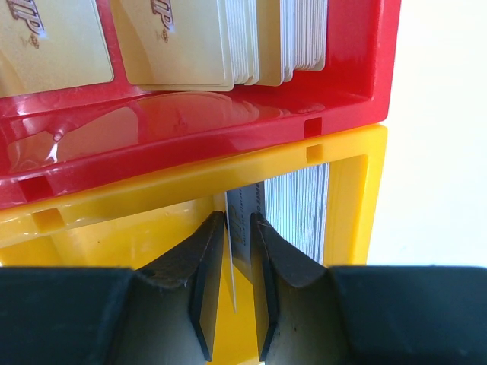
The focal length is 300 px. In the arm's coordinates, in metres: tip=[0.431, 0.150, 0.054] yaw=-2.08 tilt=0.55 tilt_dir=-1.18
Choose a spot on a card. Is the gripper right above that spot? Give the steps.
Card: pixel (53, 46)
Where the gripper would land: (227, 206)
Gap right in the image ≈ -0.069 m
Gap up in the image ≈ 0.078 m
Image right, in the arm's axes = (cos(yaw), sin(yaw)) = (cos(-2.08), sin(-2.08)) = (-0.487, -0.873)
Image up, in the arm's axes = (-sin(yaw), cos(yaw)) = (0.873, -0.487)
Move = gap right × image right + gap up × image up = -0.069 × (-0.487, -0.873) + 0.078 × (0.873, -0.487) = (0.102, 0.022) m
New position = tip + move = (0.431, 0.150) + (0.102, 0.022) = (0.533, 0.172) m
Length of the move = √(0.102² + 0.022²) = 0.104 m
Lined up (within 0.02 m)? 0.104 ≥ 0.02, so no
